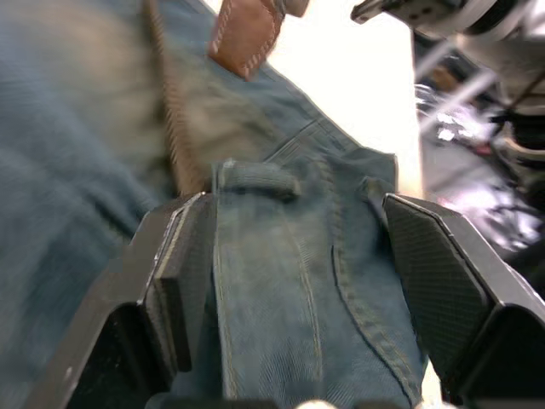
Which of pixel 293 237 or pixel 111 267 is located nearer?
pixel 111 267

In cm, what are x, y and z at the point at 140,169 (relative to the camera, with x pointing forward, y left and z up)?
(18.2, 7.0, 1.8)

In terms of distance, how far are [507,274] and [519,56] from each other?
0.905 ft

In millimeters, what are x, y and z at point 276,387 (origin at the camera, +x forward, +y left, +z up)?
(157, -3, -86)

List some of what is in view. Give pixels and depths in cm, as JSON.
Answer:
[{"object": "belt strap", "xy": [171, 128], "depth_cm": 20.9}]

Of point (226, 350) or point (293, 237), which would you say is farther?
point (293, 237)

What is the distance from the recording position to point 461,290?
0.062 metres

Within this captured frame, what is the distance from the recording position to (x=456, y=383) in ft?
0.217

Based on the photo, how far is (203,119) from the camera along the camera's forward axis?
23.9 centimetres

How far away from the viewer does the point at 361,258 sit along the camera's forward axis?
0.233 metres

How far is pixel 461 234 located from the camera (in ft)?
0.225

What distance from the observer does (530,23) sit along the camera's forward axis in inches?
9.18

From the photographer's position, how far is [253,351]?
0.159 metres

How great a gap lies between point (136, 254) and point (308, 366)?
137 millimetres

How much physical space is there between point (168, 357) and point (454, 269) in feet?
0.190

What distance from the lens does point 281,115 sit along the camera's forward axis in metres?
0.293

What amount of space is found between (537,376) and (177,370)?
65 millimetres

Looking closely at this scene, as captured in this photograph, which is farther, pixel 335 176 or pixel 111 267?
pixel 335 176
